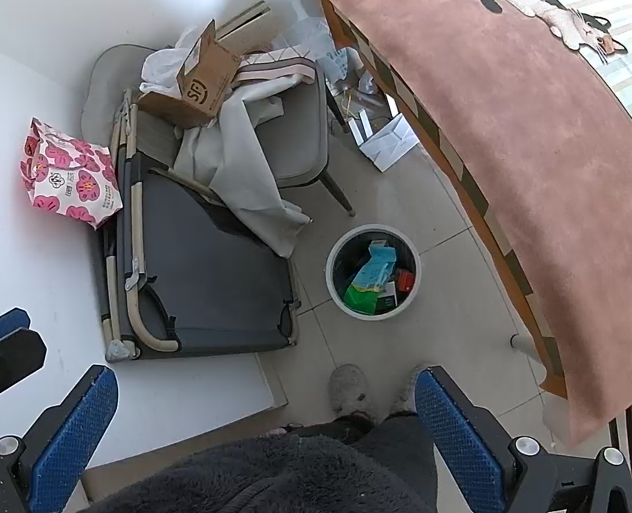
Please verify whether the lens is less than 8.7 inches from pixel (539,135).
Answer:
No.
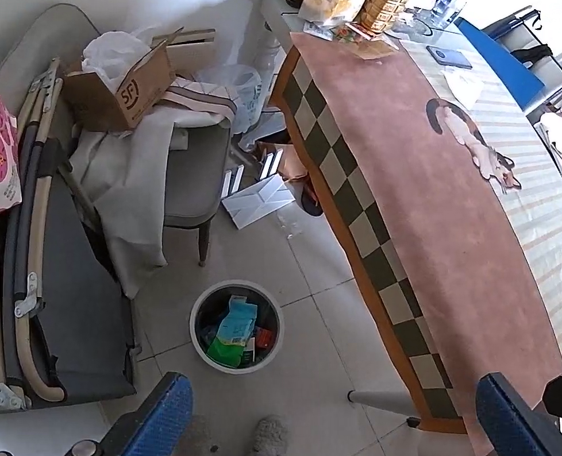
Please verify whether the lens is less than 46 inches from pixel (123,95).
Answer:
Yes.
